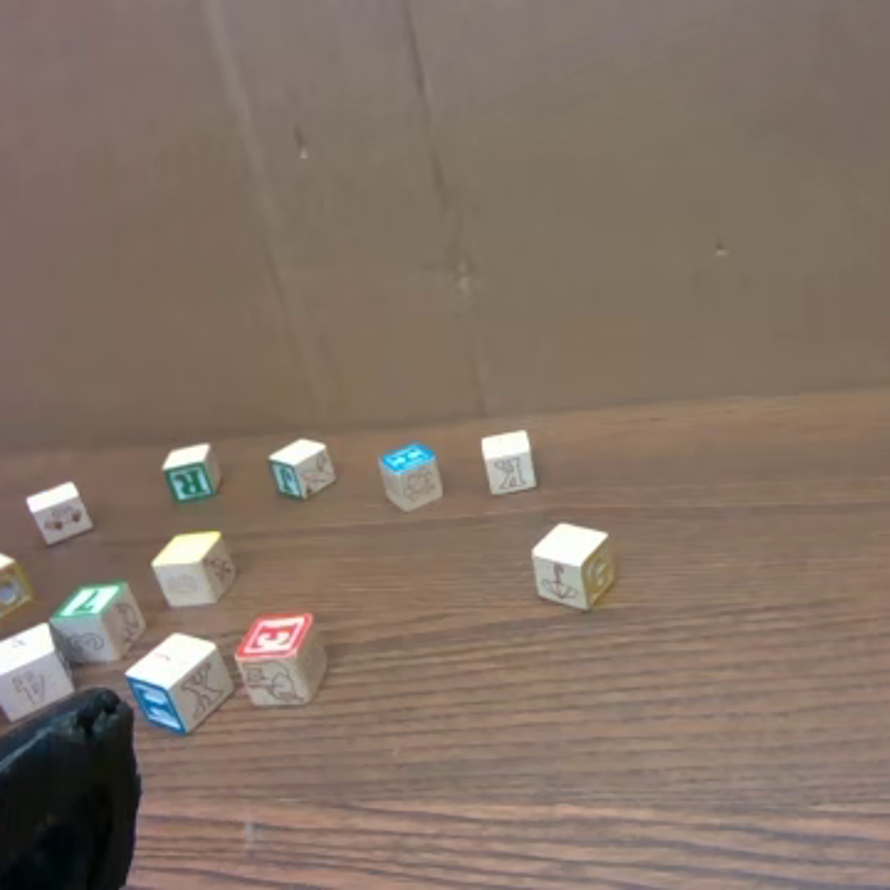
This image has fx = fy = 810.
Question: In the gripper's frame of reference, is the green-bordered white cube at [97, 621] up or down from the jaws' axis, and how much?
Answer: For the arm to point straight at the green-bordered white cube at [97, 621], its up/down shift in the tool frame is 18.8 cm down.

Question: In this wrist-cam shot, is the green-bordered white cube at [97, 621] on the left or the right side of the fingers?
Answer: In this image, the green-bordered white cube at [97, 621] sits on the gripper's left.

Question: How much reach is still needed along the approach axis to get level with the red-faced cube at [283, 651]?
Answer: The red-faced cube at [283, 651] lies ahead of the gripper tips, along the gripper axis, by 22.0 cm.

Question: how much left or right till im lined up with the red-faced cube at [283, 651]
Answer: Lining my fingers up with the red-faced cube at [283, 651] takes a sideways move of 12.5 cm left.

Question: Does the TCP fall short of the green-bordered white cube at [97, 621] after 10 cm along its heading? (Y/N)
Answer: Y.

